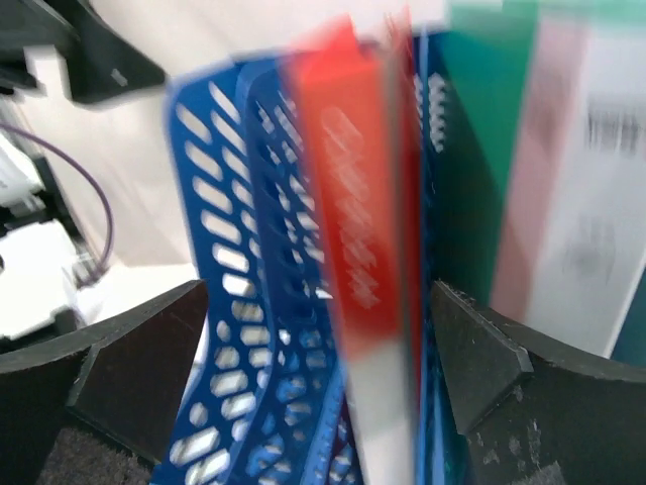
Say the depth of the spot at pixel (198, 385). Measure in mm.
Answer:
267 millimetres
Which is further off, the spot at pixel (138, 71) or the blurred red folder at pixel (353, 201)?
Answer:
the spot at pixel (138, 71)
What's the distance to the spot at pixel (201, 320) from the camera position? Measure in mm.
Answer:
142 millimetres
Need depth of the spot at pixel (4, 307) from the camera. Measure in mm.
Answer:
340 millimetres
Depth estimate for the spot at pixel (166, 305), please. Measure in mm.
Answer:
113 millimetres
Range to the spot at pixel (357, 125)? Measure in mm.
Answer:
91 millimetres
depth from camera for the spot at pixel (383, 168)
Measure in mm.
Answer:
95 millimetres
